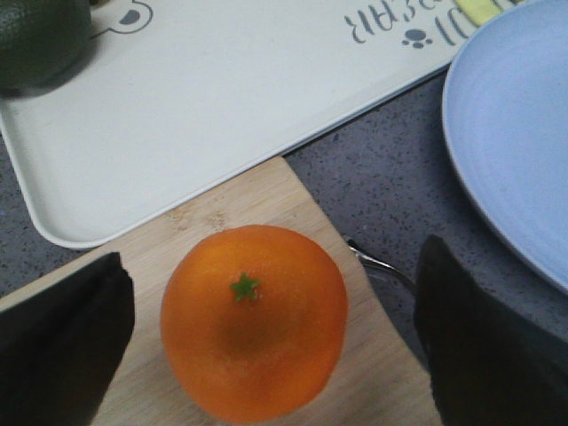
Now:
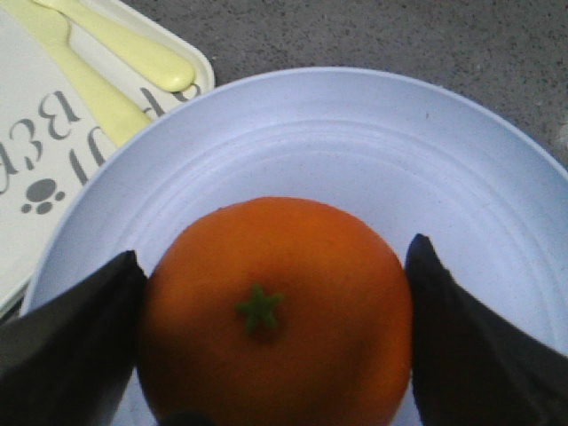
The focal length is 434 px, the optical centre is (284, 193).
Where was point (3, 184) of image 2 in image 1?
[388, 24]
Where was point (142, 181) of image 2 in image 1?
[509, 38]
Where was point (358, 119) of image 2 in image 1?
out of view
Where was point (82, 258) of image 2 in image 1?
[469, 69]
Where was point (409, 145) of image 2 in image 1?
out of view
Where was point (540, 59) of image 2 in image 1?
out of view
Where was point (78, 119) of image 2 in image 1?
[441, 0]
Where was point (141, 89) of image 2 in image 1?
out of view
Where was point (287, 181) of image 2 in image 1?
out of view
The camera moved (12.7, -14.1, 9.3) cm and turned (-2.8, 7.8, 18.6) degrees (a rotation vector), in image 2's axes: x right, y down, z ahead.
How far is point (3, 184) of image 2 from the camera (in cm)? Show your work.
Match in image 1: (388, 24)
Lens distortion: small
With the camera's turn undone = (388, 24) rotated by (2.8, -7.8, -18.6) degrees = (267, -13)
Shift in x = 267 − 3 = 264 px
Pixels from centre = 267 − 284 = -17 px
Depth = (focal length × move right − pixels from centre × move ahead) ÷ shift = (434 × 12.7 − (-17) × 9.3) ÷ 264 = (5511.8 − (-158.1)) ÷ 264 = 5669.9 ÷ 264 = 21.5 cm
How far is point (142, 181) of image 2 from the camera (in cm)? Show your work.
Match in image 1: (509, 38)
Lens distortion: small
With the camera's turn undone = (509, 38) rotated by (2.8, -7.8, -18.6) degrees = (382, -31)
Shift in x = 382 − 142 = 240 px
Pixels from centre = 382 − 284 = 98 px
Depth = (focal length × move right − pixels from centre × move ahead) ÷ shift = (434 × 12.7 − 98 × 9.3) ÷ 240 = (5511.8 − 911.4) ÷ 240 = 4600.4 ÷ 240 = 19.2 cm
